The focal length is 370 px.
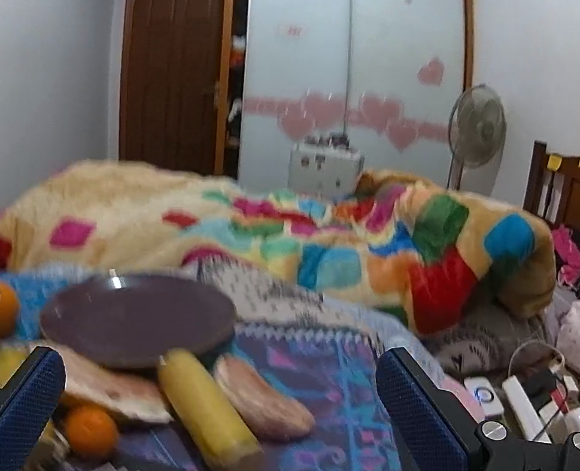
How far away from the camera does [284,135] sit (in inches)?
84.32

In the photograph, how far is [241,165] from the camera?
7.155 ft

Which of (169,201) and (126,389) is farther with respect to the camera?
(169,201)

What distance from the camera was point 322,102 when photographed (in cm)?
209.1

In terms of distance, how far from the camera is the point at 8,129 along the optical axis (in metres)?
1.394

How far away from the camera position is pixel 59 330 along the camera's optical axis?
0.935 feet

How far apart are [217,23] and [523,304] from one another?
8.740ft

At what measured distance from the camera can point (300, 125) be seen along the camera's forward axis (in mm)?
2129

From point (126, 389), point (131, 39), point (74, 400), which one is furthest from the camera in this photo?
point (131, 39)

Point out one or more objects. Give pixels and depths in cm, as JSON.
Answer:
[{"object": "power strip", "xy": [521, 406], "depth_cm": 47.8}, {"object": "plate", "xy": [137, 320], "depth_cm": 33.9}, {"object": "banana", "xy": [209, 412], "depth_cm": 20.6}, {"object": "pinkish fruit", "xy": [264, 401], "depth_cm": 23.9}]

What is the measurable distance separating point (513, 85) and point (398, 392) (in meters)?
2.071

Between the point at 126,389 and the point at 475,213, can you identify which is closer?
the point at 126,389

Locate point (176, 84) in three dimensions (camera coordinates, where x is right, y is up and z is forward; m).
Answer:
(-0.822, 1.164, 2.556)

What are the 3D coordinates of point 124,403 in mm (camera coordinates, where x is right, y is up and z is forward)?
(-105, -112, 209)

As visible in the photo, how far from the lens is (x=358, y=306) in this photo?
0.605 metres

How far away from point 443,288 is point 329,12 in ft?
6.327

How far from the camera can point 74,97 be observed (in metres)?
2.034

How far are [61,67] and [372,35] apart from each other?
1.907 m
